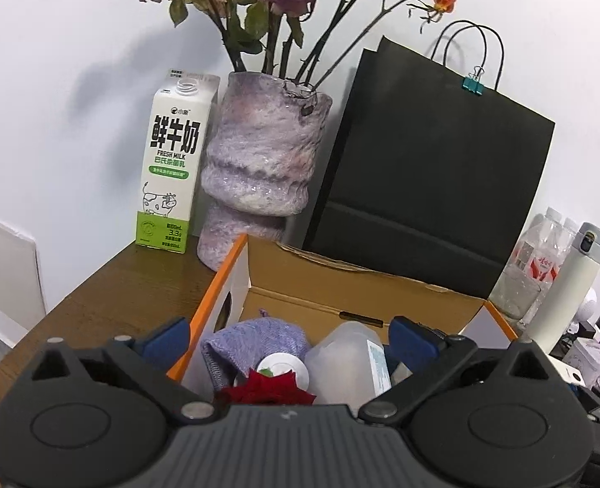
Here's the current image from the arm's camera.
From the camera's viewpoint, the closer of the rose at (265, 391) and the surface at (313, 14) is the rose at (265, 391).
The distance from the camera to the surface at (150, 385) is 66 millimetres.
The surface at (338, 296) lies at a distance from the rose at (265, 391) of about 198 millimetres.
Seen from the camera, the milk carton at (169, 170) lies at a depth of 351 millimetres.
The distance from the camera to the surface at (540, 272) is 417 millimetres.
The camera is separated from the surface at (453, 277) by 364 millimetres.
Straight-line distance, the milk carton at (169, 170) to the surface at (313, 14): 292 millimetres.
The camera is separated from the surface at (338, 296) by 368 millimetres.
